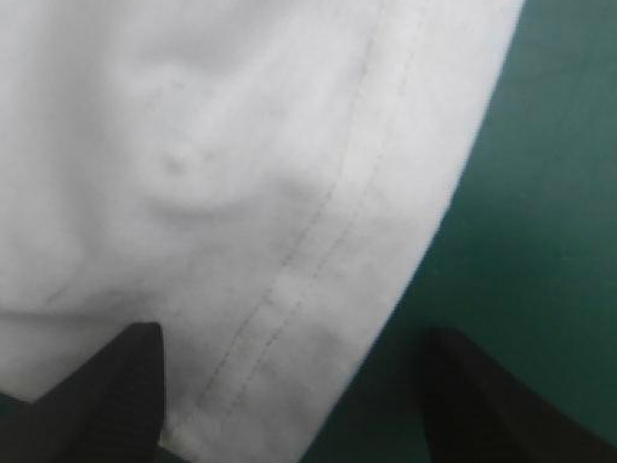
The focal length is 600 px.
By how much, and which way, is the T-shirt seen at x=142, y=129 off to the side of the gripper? Left 2.5 centimeters
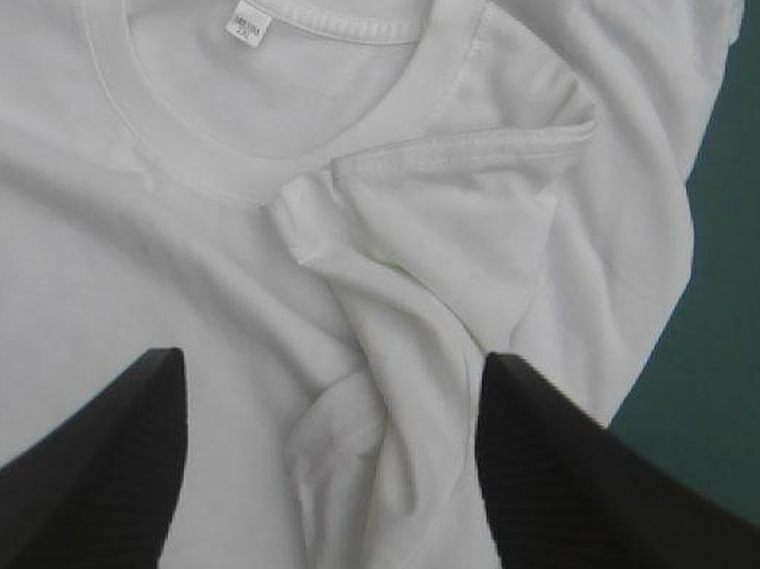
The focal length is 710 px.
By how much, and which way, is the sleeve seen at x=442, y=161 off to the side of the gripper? Right 4.4 centimeters
